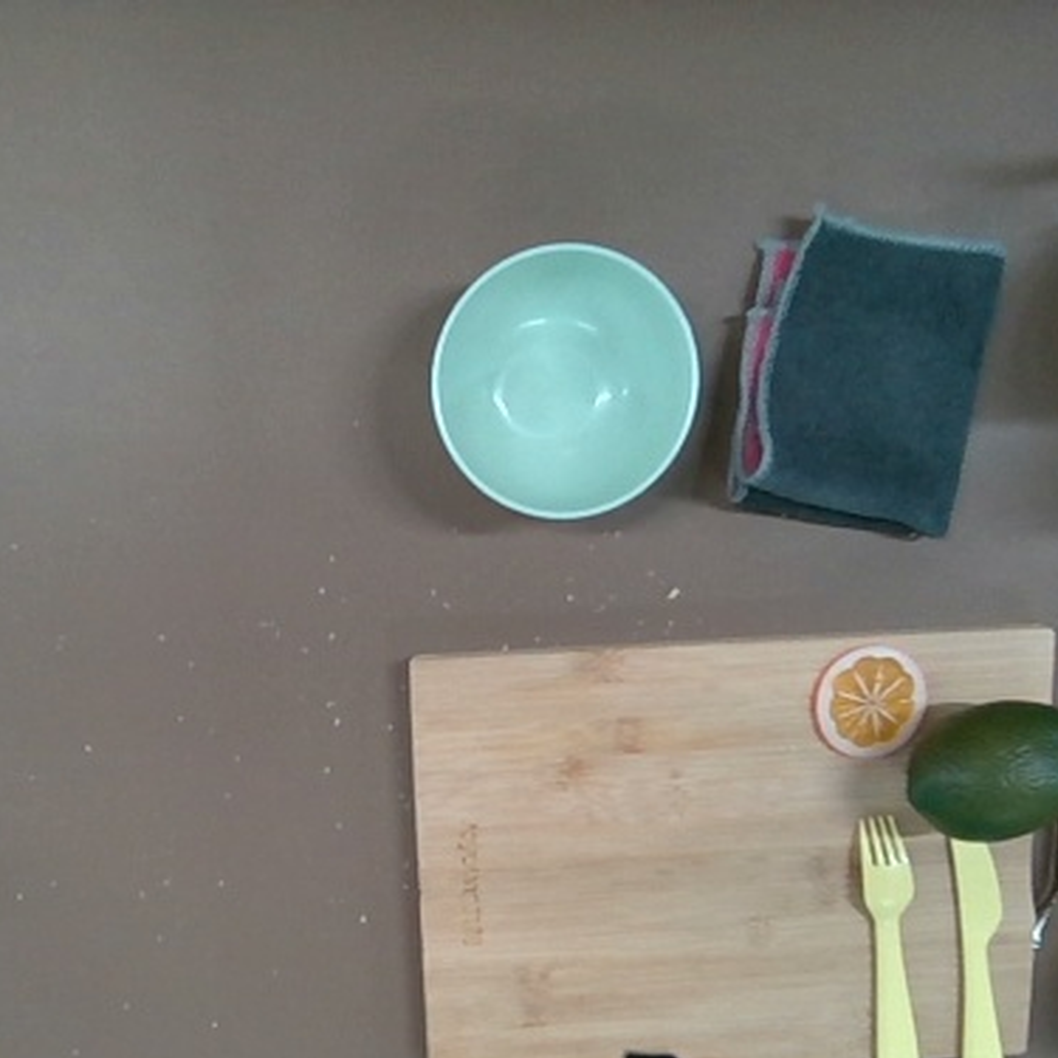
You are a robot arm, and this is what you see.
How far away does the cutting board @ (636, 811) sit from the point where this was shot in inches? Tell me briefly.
About 22.3 inches.
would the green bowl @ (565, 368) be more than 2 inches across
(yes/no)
Yes
